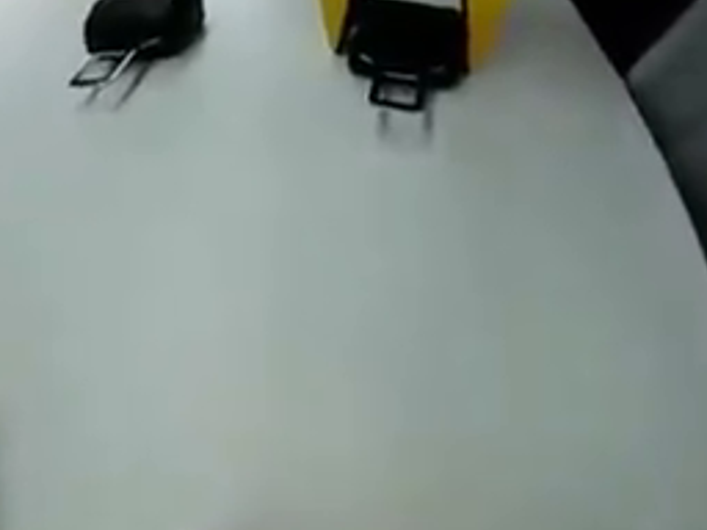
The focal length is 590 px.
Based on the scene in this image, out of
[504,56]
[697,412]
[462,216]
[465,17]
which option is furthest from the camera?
[504,56]

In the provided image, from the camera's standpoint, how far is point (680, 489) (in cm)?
14.4

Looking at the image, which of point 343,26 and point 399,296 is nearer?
point 399,296

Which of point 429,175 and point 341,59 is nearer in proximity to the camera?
point 429,175

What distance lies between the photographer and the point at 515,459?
14.7 cm

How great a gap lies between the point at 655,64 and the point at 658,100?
22 millimetres

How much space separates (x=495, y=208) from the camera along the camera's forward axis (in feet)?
0.675

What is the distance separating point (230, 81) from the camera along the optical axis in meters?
0.246

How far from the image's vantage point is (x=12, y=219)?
0.618 feet

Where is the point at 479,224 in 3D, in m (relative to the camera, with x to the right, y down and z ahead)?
(0.043, -0.015, 0.200)

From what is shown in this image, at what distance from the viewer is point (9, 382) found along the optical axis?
0.148m

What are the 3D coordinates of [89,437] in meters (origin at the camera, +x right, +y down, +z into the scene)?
(-0.070, 0.044, 0.140)

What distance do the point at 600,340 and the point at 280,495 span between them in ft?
0.361

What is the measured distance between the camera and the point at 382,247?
189 millimetres

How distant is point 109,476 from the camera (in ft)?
0.438

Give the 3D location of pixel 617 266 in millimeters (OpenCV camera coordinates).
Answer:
(94, -3, 195)

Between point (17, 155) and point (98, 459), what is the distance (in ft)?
0.471

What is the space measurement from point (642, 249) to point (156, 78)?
0.702ft

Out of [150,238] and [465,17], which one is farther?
[465,17]

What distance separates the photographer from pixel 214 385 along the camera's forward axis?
15.3cm

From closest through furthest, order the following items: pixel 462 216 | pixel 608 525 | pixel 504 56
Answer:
pixel 608 525, pixel 462 216, pixel 504 56

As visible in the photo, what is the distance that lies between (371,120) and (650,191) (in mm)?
120

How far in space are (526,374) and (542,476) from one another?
1.23 inches
